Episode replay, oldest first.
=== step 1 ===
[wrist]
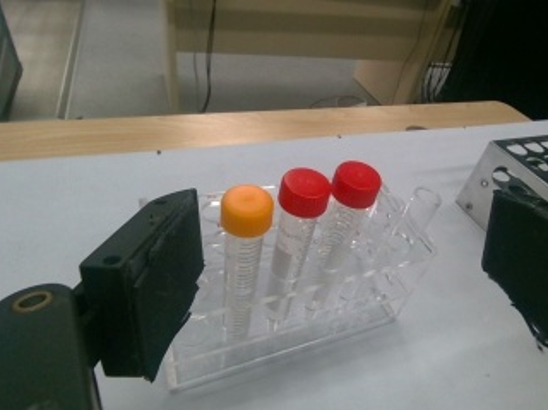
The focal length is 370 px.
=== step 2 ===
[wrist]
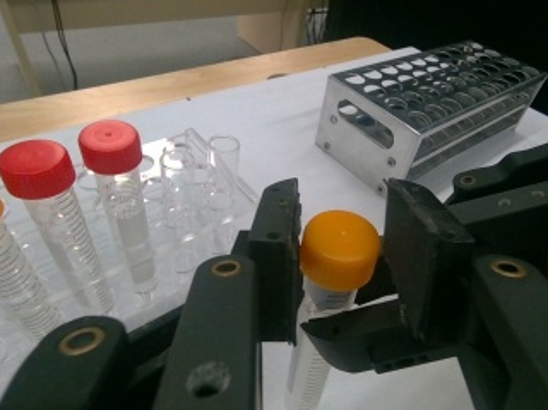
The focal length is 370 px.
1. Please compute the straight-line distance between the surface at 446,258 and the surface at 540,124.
~19.9 inches
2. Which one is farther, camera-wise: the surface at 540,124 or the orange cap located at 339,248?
the surface at 540,124
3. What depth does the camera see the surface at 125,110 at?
~16.6 inches
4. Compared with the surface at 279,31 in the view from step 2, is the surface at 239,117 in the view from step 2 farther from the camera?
no
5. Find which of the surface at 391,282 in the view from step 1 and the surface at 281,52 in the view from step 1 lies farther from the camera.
the surface at 281,52 in the view from step 1
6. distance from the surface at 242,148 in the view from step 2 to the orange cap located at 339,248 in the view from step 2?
~10.9 inches
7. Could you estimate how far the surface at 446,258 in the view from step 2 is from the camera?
~2.8 inches
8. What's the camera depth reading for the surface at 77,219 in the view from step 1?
~11.5 inches
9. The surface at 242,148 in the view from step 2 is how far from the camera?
~14.1 inches
